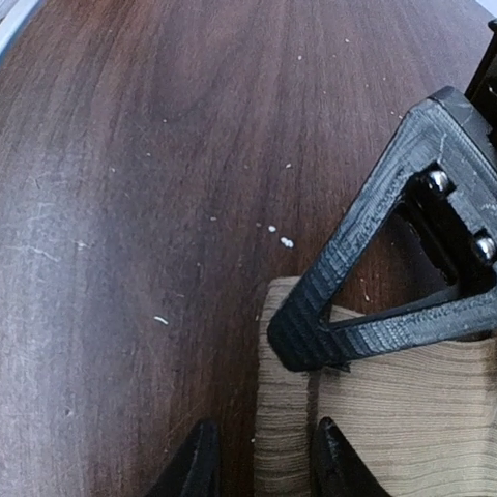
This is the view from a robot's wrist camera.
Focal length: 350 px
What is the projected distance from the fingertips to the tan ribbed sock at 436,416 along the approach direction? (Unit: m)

0.018

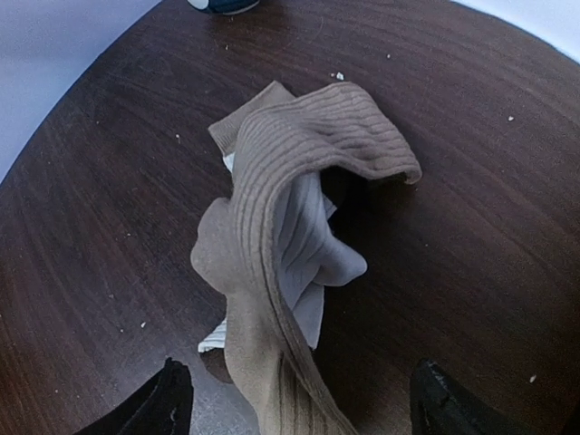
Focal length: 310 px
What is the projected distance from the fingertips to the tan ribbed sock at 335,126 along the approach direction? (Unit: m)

0.098

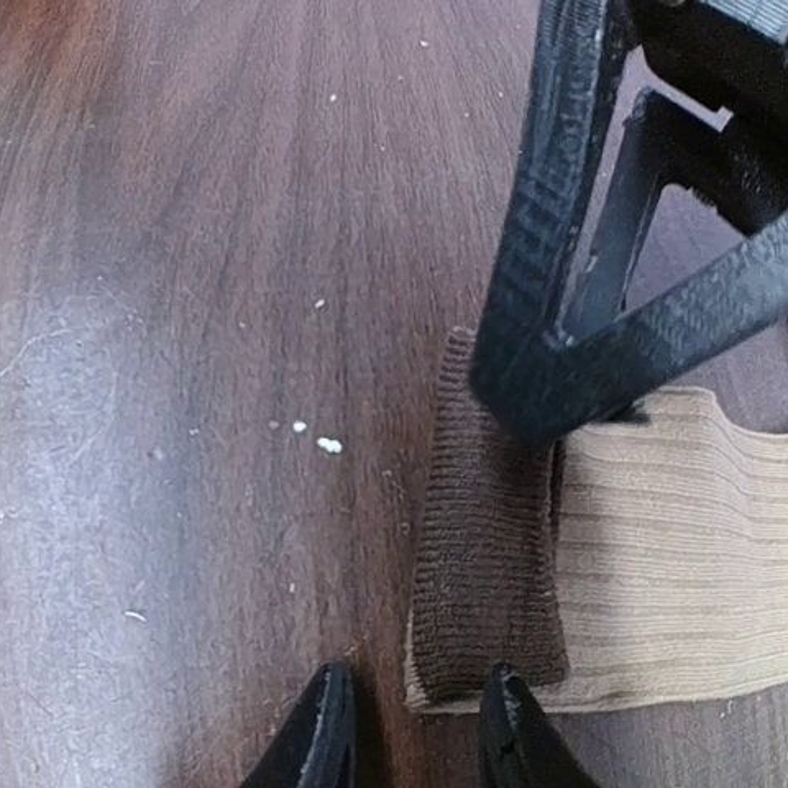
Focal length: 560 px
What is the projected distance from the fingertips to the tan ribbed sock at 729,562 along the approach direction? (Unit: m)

0.032

